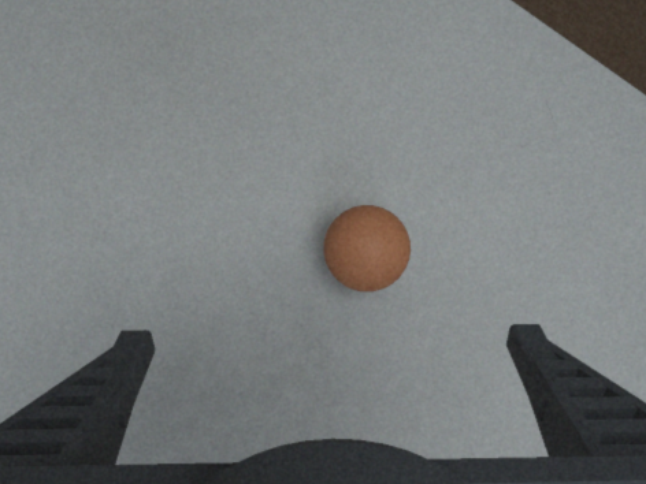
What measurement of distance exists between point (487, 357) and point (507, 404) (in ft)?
0.081

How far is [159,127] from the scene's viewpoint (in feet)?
0.818

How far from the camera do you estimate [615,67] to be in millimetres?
1249

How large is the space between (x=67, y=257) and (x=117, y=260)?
2.0 centimetres

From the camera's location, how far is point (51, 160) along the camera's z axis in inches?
9.31

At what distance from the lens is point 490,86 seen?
0.292 meters

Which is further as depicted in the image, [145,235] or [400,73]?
[400,73]

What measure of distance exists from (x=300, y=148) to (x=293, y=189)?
2.2 centimetres

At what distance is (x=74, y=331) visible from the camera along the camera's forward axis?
0.740ft

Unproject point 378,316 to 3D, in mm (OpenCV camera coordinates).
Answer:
(27, 36, 254)

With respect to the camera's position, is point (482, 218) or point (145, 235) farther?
point (482, 218)

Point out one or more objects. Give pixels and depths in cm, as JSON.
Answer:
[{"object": "ball", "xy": [367, 248], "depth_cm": 21.9}]

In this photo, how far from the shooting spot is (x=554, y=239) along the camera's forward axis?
283mm

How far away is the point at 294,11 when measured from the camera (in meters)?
0.275

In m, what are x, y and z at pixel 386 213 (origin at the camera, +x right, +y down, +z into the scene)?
(0.028, -0.012, 0.228)

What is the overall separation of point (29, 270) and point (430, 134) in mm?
203

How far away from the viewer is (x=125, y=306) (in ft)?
0.760
